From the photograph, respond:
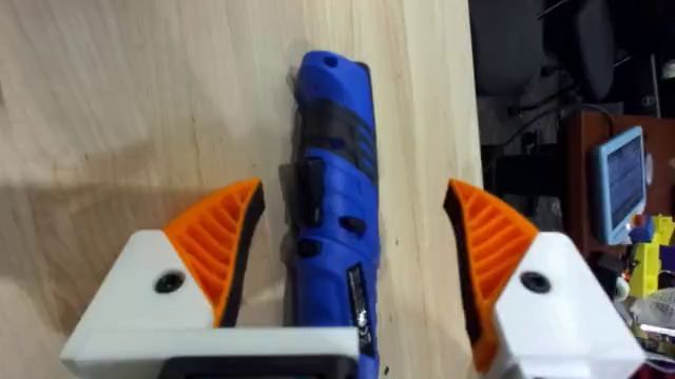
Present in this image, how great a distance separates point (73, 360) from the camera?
11.2cm

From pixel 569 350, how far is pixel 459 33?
0.905 ft

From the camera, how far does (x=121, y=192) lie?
0.161m

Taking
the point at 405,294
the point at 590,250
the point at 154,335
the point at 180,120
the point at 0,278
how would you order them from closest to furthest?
the point at 154,335 → the point at 0,278 → the point at 180,120 → the point at 405,294 → the point at 590,250

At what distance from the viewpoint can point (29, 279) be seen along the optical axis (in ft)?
0.466

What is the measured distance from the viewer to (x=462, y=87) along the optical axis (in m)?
0.330

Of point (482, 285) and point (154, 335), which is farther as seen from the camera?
point (482, 285)

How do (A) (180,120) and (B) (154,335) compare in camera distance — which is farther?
(A) (180,120)

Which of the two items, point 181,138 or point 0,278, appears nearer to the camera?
point 0,278

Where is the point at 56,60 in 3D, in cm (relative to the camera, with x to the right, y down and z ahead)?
(-10.8, -4.7, 14.6)

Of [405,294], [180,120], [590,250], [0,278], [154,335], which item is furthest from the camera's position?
[590,250]

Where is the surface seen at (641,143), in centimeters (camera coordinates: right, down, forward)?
(73.5, -9.9, 94.5)

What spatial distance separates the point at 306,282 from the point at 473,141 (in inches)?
8.43

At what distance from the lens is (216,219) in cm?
17.1

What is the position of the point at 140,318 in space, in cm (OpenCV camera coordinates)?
(-6.5, 4.4, 12.5)

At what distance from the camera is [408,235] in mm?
287

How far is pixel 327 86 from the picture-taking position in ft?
0.636

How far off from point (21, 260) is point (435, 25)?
0.958 ft

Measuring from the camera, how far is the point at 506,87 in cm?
119.1

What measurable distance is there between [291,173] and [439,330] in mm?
193

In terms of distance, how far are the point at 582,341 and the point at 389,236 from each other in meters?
0.160

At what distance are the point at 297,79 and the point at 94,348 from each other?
0.151m

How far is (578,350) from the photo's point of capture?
4.57 inches
